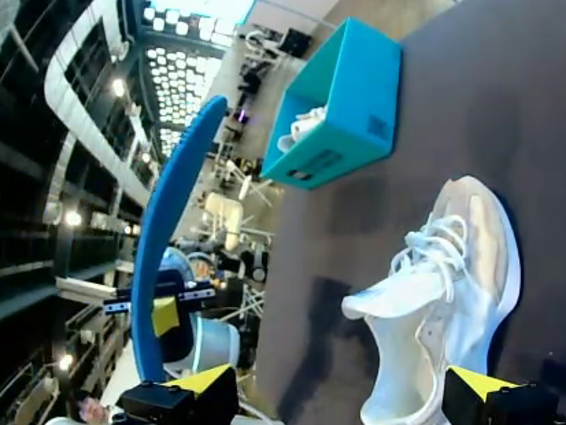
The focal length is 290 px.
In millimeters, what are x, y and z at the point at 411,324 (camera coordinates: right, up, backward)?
(119, -103, -235)

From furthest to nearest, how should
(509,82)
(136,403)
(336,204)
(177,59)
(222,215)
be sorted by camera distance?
(177,59) > (222,215) > (336,204) > (509,82) > (136,403)

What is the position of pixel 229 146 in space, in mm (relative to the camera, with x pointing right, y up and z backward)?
(-1352, 1660, -6982)

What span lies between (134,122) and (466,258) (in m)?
8.293

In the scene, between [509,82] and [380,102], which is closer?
[509,82]

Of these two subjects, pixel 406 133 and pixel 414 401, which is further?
pixel 406 133

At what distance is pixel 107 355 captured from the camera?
217.29 inches

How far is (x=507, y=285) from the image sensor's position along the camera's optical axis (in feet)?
0.671

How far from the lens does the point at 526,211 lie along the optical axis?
0.224m

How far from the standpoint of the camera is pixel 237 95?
6787mm

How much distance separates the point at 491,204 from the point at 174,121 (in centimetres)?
816.4

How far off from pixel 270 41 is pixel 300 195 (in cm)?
637.5

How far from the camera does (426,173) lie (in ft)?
1.281

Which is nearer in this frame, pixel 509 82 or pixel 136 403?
pixel 136 403

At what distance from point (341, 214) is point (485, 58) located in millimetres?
419

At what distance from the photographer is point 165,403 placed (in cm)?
6.6

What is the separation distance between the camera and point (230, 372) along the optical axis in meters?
0.104

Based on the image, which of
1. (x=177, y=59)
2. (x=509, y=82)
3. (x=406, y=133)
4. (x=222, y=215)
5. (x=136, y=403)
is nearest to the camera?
(x=136, y=403)

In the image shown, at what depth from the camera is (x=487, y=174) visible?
0.286m

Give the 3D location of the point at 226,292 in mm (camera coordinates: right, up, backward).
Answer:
(-565, -756, -2711)

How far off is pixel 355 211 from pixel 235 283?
244.2cm

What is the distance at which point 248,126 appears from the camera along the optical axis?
7076 mm

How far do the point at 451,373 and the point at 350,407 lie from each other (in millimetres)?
420
